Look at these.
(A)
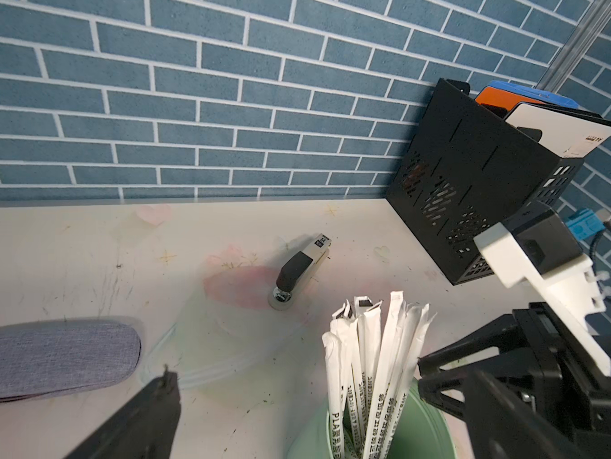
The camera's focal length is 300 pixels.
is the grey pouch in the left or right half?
Left.
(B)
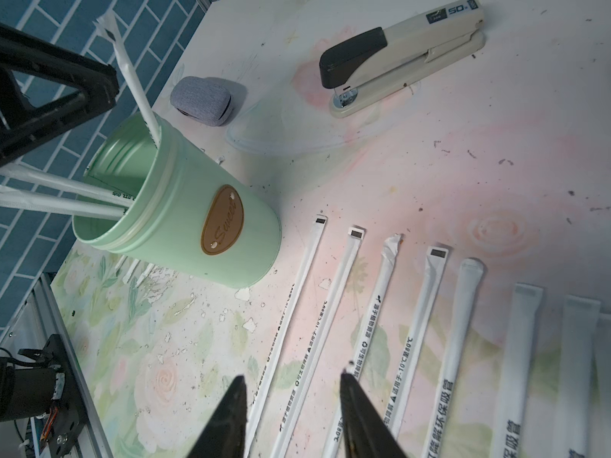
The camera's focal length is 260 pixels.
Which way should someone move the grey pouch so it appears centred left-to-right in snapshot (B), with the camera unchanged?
Right.
